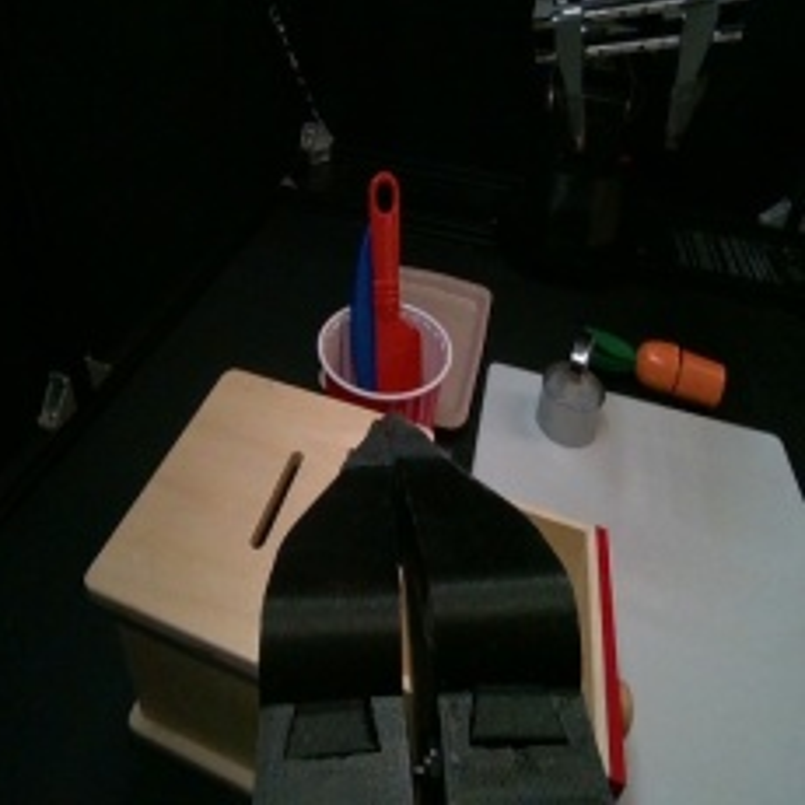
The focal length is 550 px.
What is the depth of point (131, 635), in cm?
24.6
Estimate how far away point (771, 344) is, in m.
0.530
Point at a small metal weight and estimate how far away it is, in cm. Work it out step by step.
Position in the image: (568, 400)
Opposite edges: (542, 383), (604, 396)
Span in the image = √((604 - 542)² + (396 - 383)²) = 63 px
Real span ≈ 4.6 cm
Distance from the camera = focal length · real span / span in the image = 550 · 4.6 / 63 = 40.2 cm
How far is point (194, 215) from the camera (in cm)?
58.7
